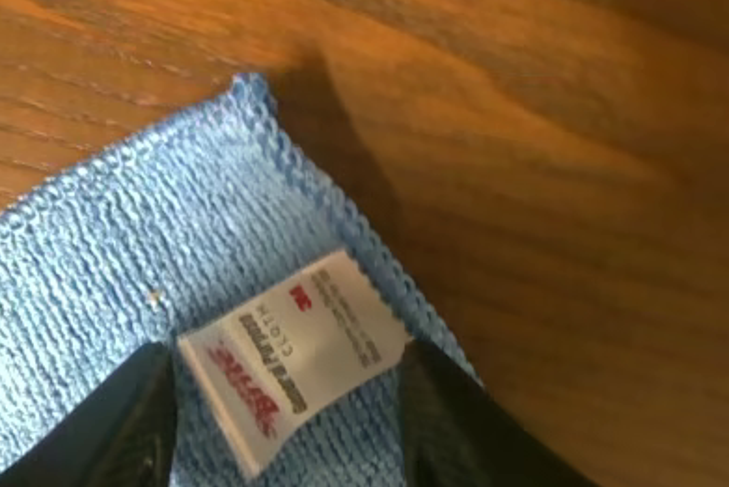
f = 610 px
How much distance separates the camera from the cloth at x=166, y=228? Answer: Somewhere near 3.7 inches.
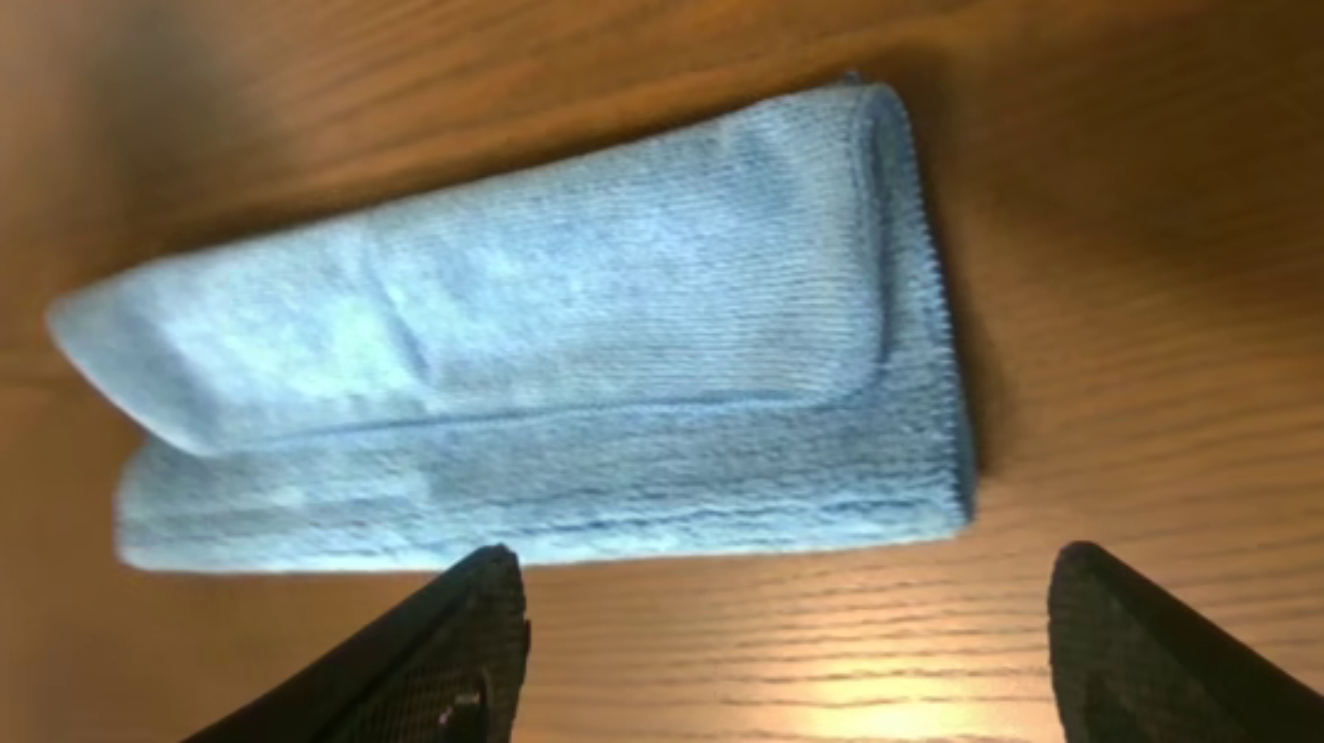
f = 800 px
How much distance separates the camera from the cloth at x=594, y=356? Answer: Somewhere near 8.5 inches.
